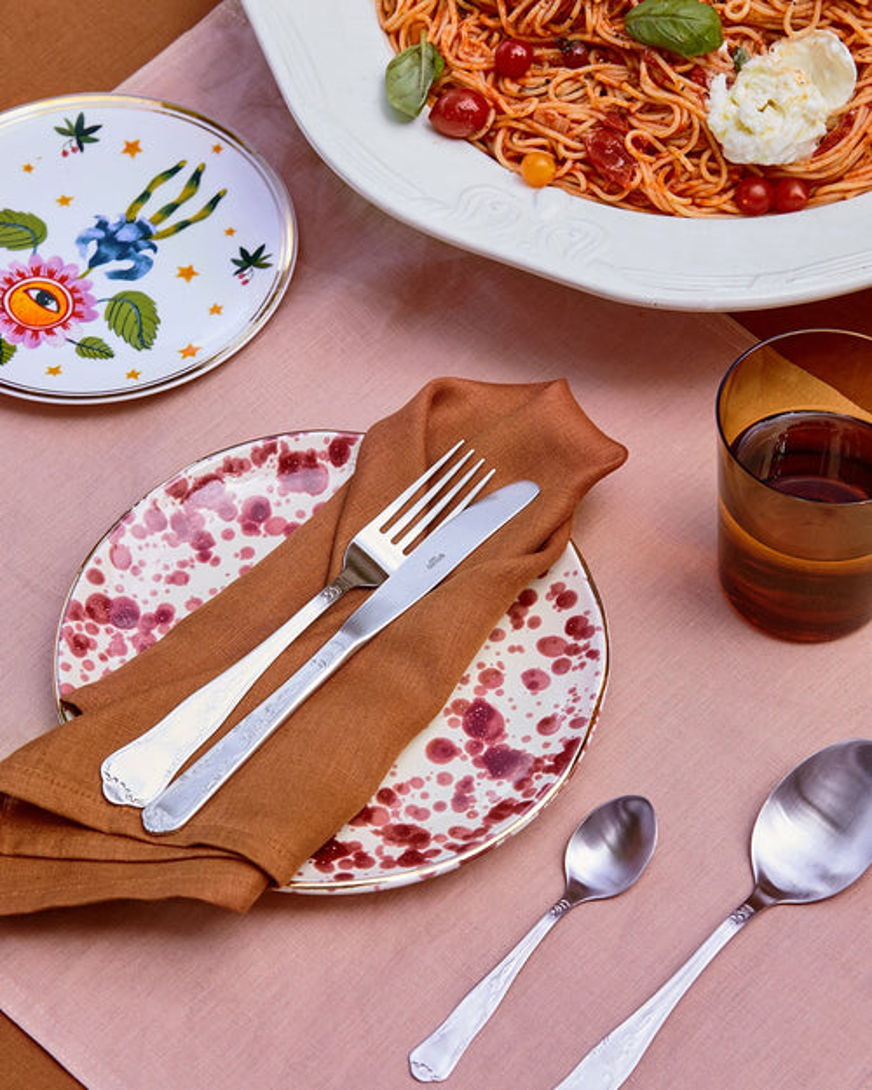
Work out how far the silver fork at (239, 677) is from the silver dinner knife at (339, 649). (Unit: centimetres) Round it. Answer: 4 centimetres
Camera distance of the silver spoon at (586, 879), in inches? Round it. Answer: 29 inches
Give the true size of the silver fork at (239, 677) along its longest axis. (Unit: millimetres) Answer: 185 millimetres
